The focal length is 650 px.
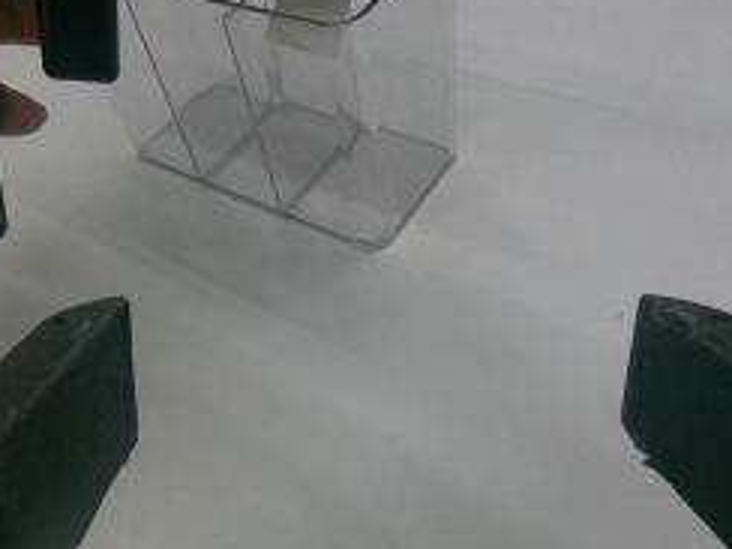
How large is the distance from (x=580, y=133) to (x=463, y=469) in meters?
0.14

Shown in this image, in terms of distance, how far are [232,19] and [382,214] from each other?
7.6cm

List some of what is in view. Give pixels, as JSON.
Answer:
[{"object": "clear holder", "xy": [316, 130]}]

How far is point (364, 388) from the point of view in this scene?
19.6cm

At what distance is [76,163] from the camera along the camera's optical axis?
0.28 m

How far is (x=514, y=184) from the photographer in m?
0.24

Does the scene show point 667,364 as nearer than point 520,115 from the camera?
Yes

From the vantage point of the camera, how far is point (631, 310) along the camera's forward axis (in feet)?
0.66

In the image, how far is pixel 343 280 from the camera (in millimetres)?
223

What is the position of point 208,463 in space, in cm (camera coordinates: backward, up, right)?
(-18.6, -5.5, -4.6)

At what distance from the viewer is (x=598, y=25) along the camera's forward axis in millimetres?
297

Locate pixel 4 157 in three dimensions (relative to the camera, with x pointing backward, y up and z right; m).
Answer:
(-0.294, 0.055, -0.169)

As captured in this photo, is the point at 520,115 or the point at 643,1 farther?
the point at 643,1

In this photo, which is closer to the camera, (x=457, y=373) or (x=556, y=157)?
(x=457, y=373)

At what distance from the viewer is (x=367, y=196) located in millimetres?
210

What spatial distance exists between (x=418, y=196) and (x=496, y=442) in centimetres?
9.5

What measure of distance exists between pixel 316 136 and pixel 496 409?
0.10 m

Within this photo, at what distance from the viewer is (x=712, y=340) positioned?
80 mm
